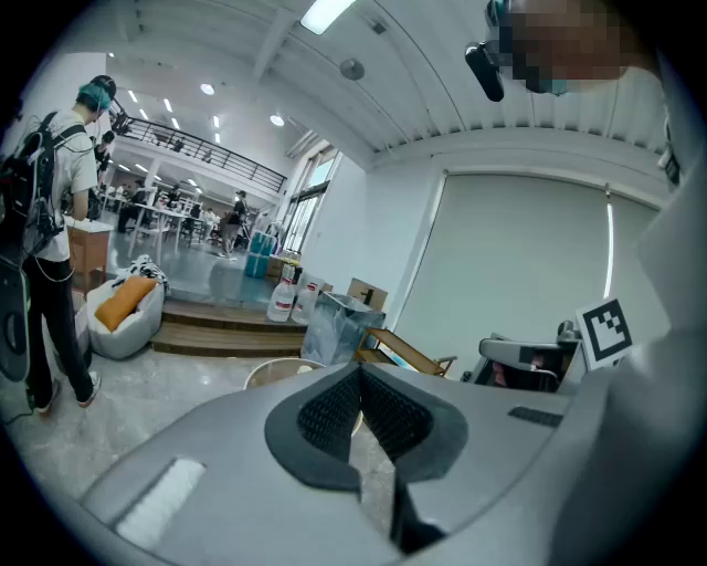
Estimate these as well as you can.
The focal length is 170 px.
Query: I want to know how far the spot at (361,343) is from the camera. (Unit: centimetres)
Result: about 141.5 cm
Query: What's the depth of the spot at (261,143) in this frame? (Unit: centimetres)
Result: about 458.1 cm
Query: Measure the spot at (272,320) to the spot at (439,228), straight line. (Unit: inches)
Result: about 85.0 in
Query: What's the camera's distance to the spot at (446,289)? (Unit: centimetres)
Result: about 151.7 cm
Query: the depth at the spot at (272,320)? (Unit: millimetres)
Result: about 1817 mm
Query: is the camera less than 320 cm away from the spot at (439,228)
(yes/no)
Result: yes
